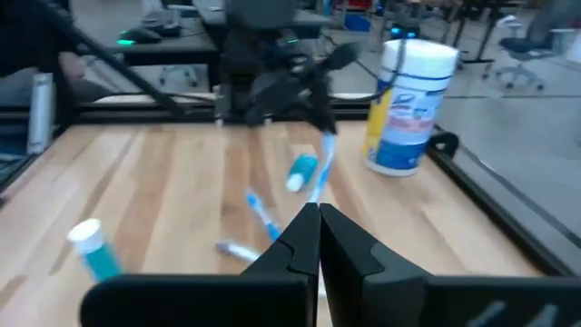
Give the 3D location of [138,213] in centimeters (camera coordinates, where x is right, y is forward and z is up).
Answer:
(-21.7, 41.8, -6.8)

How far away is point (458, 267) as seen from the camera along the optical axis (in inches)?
14.61

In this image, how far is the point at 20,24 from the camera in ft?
1.656

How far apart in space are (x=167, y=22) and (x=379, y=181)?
1026 millimetres

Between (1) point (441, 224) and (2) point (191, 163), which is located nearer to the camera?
(1) point (441, 224)

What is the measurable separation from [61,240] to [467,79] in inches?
188.11

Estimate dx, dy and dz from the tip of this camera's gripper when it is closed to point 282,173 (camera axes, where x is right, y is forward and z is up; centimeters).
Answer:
(-2.5, 40.8, 0.3)

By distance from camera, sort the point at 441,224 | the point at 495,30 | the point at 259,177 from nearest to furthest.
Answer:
the point at 441,224, the point at 259,177, the point at 495,30

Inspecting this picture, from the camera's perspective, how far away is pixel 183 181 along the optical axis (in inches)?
19.04

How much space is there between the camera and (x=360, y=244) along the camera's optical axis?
0.072 meters

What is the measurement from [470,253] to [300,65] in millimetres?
331

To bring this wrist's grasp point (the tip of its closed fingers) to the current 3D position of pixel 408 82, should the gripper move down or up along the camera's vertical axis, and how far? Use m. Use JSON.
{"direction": "up", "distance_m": 0.141}

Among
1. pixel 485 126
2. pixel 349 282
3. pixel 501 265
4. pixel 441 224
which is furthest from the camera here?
pixel 485 126

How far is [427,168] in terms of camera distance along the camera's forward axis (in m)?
0.560

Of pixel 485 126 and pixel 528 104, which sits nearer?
pixel 485 126

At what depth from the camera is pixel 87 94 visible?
0.641 metres

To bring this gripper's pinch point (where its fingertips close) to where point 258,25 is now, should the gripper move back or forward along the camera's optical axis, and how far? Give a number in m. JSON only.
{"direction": "forward", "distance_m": 0.189}

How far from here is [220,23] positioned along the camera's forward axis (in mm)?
954

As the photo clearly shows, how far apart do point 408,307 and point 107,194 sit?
1.642 feet

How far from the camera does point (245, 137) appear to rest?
0.614 meters

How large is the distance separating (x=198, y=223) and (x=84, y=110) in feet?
1.464

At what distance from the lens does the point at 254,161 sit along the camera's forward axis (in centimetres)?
54.5

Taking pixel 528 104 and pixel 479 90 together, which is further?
pixel 479 90

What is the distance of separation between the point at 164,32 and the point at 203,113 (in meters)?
0.582

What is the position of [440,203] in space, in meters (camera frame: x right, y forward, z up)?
(0.243, 0.476, -0.062)

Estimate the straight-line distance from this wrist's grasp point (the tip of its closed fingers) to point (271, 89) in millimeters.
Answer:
242

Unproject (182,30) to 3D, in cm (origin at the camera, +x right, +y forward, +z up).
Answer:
(-40.6, 110.6, 50.6)
